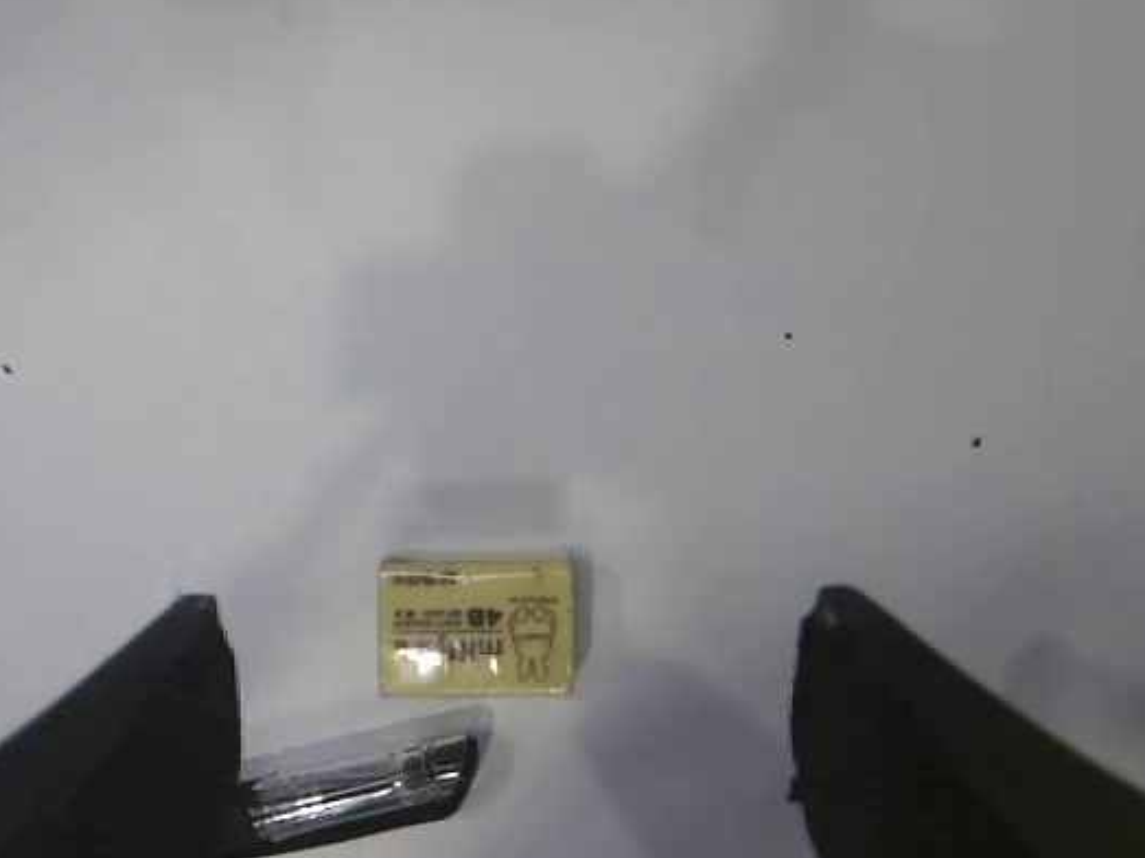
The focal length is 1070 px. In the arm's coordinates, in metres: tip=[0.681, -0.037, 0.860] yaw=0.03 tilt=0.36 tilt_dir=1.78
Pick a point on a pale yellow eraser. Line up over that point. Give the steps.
Pale yellow eraser: pixel (467, 624)
Spot straight below the gripper: (528, 515)
Offset right in the picture: about -0.009 m
Offset up in the picture: about -0.016 m
Picture right, in the arm's axes = (cos(yaw), sin(yaw)) = (cos(0.03), sin(0.03)) = (1.000, 0.030)
Picture up, in the arm's axes = (-sin(yaw), cos(yaw)) = (-0.030, 1.000)
Move = offset right * picture right + offset up * picture up = -0.009 * (1.000, 0.030) + (-0.016) * (-0.030, 1.000) = (-0.009, -0.016) m
Goal = tip + move = (0.681, -0.037) + (-0.009, -0.016) = (0.672, -0.053) m
Distance to move = sqrt((-0.009)^2 + (-0.016)^2) = 0.018 m
Lined up before the move (within 0.02 m)? 0.018 < 0.02, so yes
